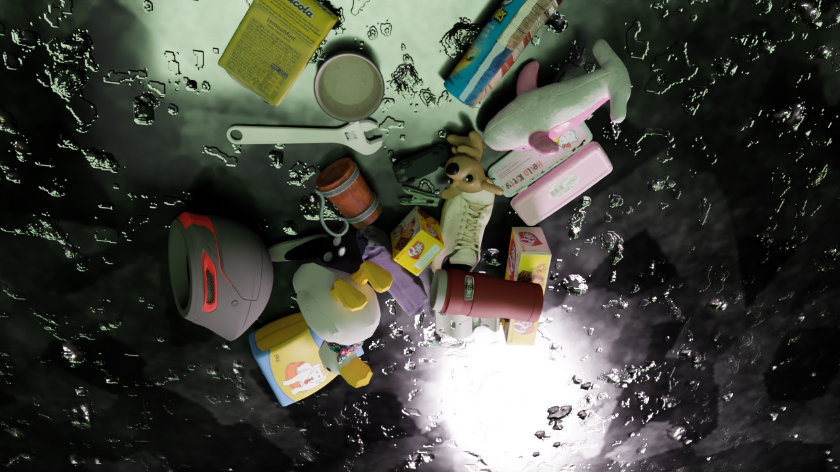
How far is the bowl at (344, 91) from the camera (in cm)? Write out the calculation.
Edge pixels: (313, 86), (384, 86)
Real size ≈ 11.8 cm
Size in the image = 384 − 313 = 71 px
Focal length ≈ 600 px
Distance from the camera = focal length × real size / size in the image = 600 × 11.8 / 71 = 99.7 cm
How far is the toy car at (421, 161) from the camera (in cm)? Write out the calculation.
Edge pixels: (395, 175), (450, 151)
Real size ≈ 11.2 cm
Size in the image = √((450 − 395)² + (175 − 151)²) = 60 px
Distance from the camera = focal length × real size / size in the image = 600 × 11.2 / 60 = 112.0 cm
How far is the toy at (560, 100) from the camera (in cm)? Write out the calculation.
Edge pixels: (482, 135), (626, 69)
Real size ≈ 27.4 cm
Size in the image = √((626 − 482)² + (135 − 69)²) = 158 px
Distance from the camera = focal length × real size / size in the image = 600 × 27.4 / 158 = 104.1 cm
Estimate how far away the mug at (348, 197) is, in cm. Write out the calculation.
Edge pixels: (328, 165), (368, 225)
Real size ≈ 13.3 cm
Size in the image = √((368 − 328)² + (225 − 165)²) = 72 px
Distance from the camera = focal length × real size / size in the image = 600 × 13.3 / 72 = 110.8 cm
